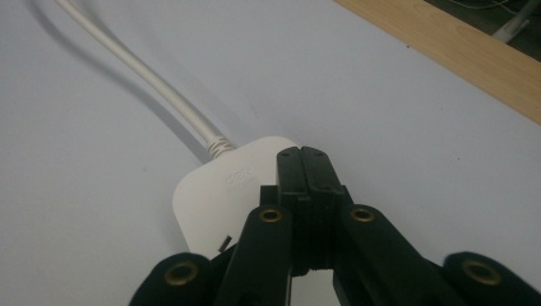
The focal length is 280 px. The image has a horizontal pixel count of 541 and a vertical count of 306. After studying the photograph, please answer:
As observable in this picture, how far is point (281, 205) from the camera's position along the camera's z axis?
2.96 inches

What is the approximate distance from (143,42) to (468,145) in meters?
0.247

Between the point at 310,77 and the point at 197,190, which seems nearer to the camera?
the point at 197,190

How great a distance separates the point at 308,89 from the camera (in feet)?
0.656

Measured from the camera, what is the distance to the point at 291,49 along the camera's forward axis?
0.220m

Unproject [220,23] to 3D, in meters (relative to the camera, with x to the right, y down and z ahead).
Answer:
(-0.042, -0.109, 0.232)

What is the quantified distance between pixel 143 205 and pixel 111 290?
0.141ft

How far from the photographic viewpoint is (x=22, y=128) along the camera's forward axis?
17.6cm

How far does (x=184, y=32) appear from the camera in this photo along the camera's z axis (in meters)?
0.225

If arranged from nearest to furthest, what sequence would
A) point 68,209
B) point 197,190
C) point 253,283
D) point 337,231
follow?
point 253,283 < point 337,231 < point 197,190 < point 68,209

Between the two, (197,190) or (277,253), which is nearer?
(277,253)

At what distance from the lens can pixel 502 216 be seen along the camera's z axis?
159 mm

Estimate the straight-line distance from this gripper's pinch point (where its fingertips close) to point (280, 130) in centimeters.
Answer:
7.2

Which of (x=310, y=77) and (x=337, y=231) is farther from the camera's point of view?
(x=310, y=77)

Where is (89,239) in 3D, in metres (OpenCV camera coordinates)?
(-0.095, 0.046, 0.145)

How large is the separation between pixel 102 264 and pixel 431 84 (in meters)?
0.241

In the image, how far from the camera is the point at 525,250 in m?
0.150

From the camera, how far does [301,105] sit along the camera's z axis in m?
0.193

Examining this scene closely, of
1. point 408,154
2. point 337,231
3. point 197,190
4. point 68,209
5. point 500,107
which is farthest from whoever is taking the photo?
point 500,107

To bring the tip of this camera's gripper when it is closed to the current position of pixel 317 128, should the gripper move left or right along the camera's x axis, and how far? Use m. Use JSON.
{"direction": "right", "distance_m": 0.022}

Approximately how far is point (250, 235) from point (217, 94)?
14.8 cm

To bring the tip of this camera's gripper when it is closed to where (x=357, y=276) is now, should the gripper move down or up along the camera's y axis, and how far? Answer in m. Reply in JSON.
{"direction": "down", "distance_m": 0.020}

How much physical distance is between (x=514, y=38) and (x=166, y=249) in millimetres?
1764

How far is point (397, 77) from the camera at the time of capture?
8.21 inches

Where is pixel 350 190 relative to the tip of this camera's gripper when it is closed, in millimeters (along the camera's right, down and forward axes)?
(38, 16, 50)

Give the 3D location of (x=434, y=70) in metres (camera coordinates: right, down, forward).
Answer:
(0.127, -0.063, 0.213)

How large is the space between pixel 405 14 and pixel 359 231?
284 mm
